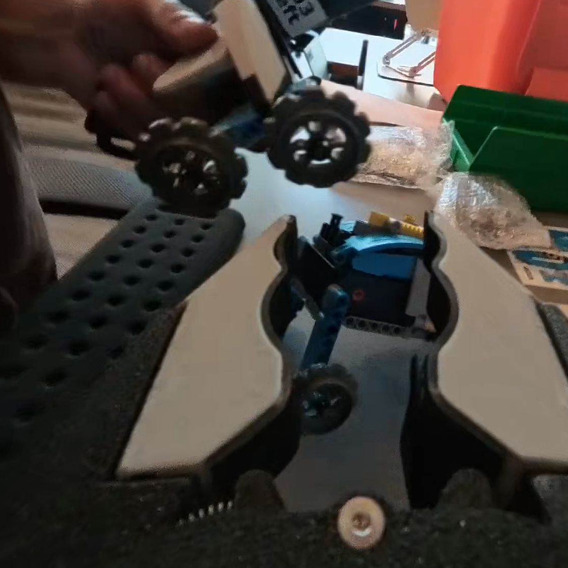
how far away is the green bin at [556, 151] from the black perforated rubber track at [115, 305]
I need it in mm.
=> 480 mm
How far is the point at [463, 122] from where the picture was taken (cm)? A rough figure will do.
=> 60 cm
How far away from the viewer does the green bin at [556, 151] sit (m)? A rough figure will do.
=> 0.43 m
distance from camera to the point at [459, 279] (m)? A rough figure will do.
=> 0.09 m
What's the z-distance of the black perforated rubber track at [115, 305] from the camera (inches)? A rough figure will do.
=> 12 in
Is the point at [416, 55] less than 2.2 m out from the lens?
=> yes
